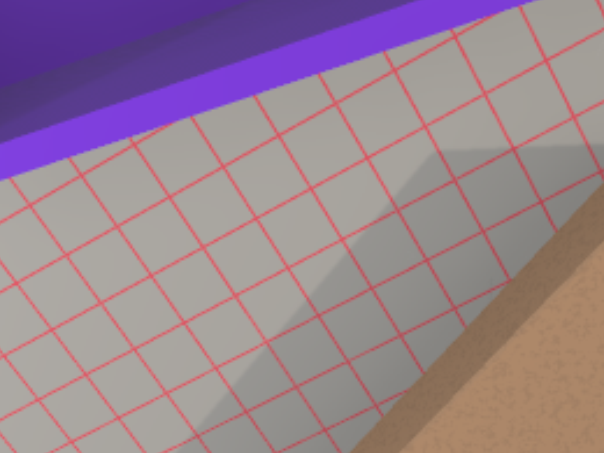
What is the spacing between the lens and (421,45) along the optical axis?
0.281m

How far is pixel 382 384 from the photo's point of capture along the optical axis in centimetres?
31.5

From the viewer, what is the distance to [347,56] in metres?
0.227

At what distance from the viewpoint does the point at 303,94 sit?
285 millimetres

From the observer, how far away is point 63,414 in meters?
0.319

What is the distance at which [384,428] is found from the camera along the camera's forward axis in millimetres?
312

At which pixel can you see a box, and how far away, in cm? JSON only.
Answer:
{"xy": [584, 430], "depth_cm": 29.2}

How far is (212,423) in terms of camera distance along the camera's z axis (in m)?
0.320

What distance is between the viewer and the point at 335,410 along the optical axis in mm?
318
